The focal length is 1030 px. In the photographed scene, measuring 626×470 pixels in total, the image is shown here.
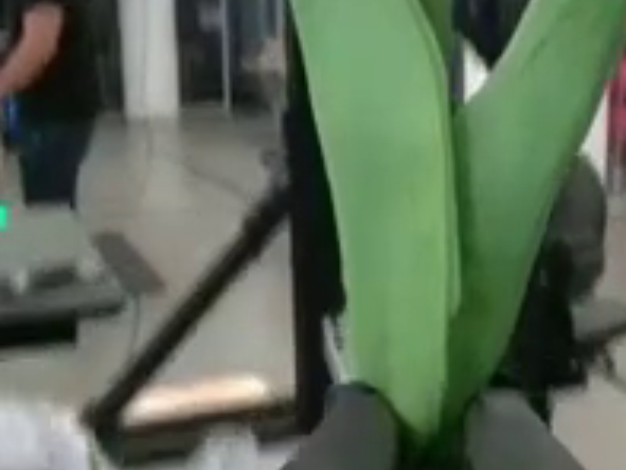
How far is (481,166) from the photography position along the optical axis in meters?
0.105

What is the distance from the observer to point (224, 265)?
861mm

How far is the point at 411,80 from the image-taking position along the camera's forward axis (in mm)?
104

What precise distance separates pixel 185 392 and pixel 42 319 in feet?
0.825

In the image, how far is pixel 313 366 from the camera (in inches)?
35.73

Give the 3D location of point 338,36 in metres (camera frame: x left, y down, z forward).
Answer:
(-0.003, -0.021, 0.108)

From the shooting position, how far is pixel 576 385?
1030mm

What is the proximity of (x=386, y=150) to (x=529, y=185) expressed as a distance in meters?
0.015

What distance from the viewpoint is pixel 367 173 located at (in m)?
0.107

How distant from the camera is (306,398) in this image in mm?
918

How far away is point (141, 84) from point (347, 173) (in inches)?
246.21

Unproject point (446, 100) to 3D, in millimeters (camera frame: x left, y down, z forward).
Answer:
(-13, -13, 102)

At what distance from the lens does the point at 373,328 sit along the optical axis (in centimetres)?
10.7

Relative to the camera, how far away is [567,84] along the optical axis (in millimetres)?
104

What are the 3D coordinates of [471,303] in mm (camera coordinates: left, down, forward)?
(-16, 7, 104)
